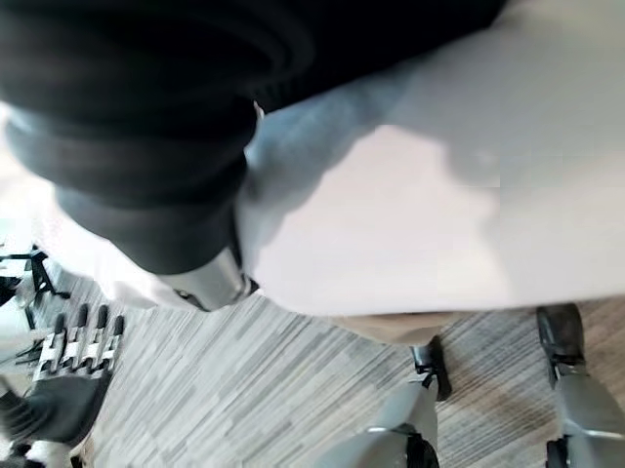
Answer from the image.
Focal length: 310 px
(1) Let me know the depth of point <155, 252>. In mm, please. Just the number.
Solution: 87
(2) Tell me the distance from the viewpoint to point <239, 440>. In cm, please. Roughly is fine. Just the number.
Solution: 106
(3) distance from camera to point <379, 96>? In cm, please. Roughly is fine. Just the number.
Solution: 10
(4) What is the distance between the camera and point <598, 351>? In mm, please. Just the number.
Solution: 588
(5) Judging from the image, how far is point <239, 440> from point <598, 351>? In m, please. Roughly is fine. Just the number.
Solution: 1.02
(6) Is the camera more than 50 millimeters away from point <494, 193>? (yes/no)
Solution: yes
